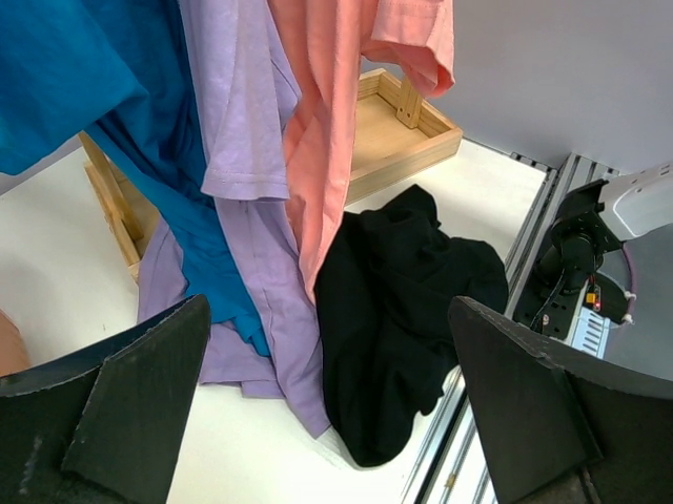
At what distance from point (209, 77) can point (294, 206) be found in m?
0.20

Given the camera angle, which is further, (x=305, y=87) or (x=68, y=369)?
(x=305, y=87)

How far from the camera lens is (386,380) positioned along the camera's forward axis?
0.41 metres

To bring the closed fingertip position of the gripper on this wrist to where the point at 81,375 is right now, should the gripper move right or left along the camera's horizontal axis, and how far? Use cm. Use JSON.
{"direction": "left", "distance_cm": 4.7}

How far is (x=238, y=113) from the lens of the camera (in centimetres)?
26.6

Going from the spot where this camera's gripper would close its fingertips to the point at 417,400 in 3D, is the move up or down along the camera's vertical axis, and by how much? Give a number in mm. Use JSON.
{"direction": "down", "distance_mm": 127}

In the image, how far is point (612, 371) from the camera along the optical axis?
0.271ft

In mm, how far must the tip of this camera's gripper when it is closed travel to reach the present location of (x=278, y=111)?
220

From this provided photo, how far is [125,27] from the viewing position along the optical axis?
0.34 meters

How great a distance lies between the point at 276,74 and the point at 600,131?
65.5 cm

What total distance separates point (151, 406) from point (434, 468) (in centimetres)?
41.2

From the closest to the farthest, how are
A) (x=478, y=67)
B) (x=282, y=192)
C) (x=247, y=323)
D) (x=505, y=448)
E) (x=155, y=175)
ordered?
(x=505, y=448) < (x=282, y=192) < (x=155, y=175) < (x=247, y=323) < (x=478, y=67)

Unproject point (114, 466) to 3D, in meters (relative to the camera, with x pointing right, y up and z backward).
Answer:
(-0.047, -0.044, -0.085)

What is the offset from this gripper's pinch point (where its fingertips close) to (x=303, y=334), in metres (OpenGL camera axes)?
(-0.038, -0.072, -0.329)

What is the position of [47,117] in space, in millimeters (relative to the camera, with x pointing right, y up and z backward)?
(-202, 97, -282)

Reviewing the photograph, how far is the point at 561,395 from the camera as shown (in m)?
0.08

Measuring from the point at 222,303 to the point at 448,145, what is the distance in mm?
474

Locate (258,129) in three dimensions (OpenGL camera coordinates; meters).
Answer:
(-0.059, 0.093, -0.301)

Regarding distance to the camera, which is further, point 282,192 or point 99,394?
point 282,192

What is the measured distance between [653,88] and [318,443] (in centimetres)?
72.5

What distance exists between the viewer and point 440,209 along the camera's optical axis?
0.67 m

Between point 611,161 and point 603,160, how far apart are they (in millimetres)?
14

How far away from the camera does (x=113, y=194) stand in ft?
1.61

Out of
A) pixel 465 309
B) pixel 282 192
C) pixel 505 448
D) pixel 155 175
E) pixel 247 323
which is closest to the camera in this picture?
pixel 505 448

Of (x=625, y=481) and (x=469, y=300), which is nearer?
(x=625, y=481)

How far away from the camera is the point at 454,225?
25.46 inches

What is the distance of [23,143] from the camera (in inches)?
11.52
